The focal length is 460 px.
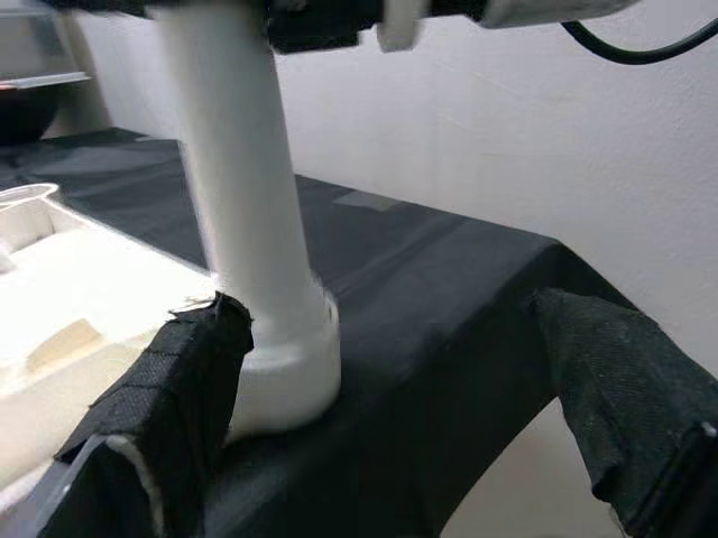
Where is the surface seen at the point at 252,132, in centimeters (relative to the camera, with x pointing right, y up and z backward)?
(-3.8, 4.5, -15.3)

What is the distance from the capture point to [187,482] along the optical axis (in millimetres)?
70

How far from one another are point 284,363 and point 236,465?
0.046 metres

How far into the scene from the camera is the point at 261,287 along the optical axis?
0.574ft

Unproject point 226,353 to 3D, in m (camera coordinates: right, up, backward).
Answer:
(-0.027, -0.017, -0.087)

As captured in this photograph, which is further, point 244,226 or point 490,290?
point 490,290

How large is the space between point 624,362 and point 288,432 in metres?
0.155

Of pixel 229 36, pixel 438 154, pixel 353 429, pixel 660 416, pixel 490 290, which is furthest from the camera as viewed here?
pixel 438 154

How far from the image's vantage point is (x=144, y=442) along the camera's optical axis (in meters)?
0.060

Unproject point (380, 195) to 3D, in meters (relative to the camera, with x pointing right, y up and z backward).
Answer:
(0.018, 0.072, -0.477)

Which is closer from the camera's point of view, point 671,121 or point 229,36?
point 229,36

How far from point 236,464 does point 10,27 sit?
963 mm

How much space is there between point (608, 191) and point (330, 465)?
12.33 inches

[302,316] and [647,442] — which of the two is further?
[302,316]

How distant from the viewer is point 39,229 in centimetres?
38.0

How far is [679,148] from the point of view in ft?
1.080

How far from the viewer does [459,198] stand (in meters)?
0.450

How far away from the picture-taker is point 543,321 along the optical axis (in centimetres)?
9.8

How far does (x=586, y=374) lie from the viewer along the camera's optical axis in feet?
0.254

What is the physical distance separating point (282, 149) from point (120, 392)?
11.5 centimetres

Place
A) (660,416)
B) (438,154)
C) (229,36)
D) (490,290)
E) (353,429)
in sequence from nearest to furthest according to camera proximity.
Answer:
(660,416), (229,36), (353,429), (490,290), (438,154)

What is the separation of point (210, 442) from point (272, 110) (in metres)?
0.114

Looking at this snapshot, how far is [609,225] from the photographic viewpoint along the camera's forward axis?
0.376 meters
